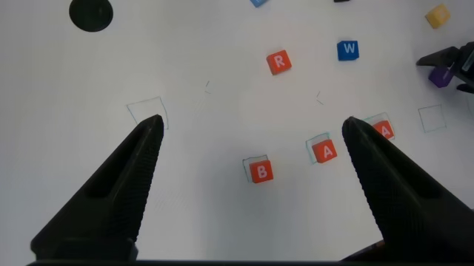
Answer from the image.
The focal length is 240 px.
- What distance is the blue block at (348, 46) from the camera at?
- The camera is 40 cm from the blue block at (348, 46).
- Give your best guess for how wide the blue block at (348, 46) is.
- About 3 cm.
